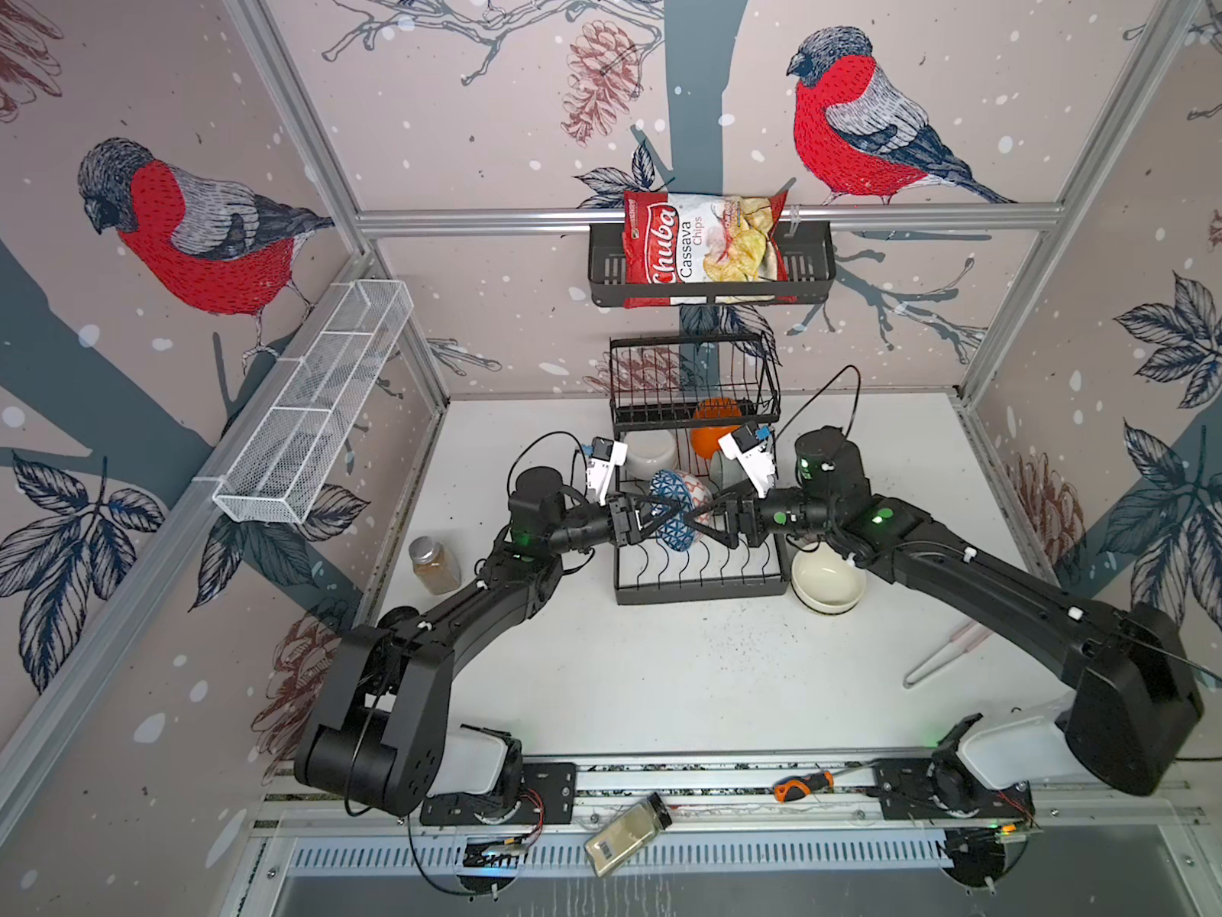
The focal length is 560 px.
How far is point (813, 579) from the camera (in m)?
0.908
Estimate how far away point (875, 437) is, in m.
1.160
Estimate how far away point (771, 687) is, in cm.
84.2
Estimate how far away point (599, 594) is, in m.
0.945
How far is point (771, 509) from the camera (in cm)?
67.5
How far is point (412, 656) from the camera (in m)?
0.471
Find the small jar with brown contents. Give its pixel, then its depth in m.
(425, 554), 0.860 m
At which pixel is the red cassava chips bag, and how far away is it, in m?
(703, 249), 0.887 m
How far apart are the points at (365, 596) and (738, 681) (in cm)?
67.0
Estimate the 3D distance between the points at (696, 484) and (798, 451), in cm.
16.4
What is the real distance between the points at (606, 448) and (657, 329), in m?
0.466
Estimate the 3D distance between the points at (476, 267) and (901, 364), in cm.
90.4
